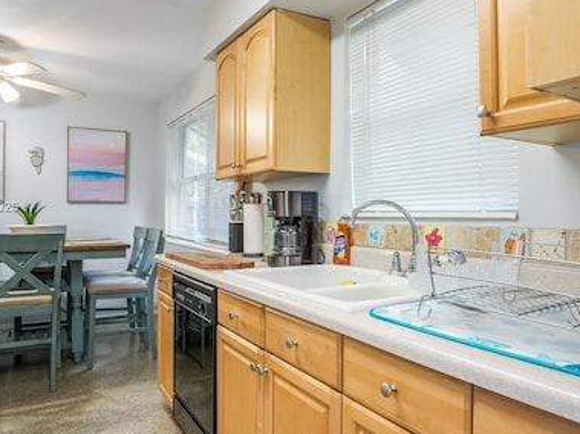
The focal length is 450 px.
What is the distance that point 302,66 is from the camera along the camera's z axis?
223 centimetres

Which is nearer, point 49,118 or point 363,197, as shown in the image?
point 363,197

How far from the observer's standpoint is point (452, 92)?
1.64 m

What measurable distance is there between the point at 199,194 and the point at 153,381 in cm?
181

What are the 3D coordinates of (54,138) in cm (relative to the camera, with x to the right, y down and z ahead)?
(-246, -83, 484)

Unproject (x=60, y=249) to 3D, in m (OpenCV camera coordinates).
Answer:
(-1.51, 0.21, 3.06)

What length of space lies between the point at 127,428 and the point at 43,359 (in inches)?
60.7

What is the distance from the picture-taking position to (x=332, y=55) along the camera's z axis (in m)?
2.30

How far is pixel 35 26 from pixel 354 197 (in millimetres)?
2597

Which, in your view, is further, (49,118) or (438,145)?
(49,118)

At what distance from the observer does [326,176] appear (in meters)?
2.33

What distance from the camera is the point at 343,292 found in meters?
1.58

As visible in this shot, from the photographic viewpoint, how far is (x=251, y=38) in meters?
2.35

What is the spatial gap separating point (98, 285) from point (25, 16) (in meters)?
1.93

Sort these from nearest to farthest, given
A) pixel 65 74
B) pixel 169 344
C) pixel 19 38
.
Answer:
1. pixel 169 344
2. pixel 19 38
3. pixel 65 74

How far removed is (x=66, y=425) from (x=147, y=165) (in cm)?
334

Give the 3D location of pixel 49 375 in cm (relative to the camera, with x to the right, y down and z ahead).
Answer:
(-161, 106, 315)

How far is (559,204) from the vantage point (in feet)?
4.20

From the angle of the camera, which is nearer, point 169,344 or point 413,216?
point 413,216

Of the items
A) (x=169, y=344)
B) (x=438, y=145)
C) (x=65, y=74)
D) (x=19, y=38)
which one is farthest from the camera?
(x=65, y=74)

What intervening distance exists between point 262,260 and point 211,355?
695 millimetres

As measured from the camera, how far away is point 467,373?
2.58ft

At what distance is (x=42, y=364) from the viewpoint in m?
3.47
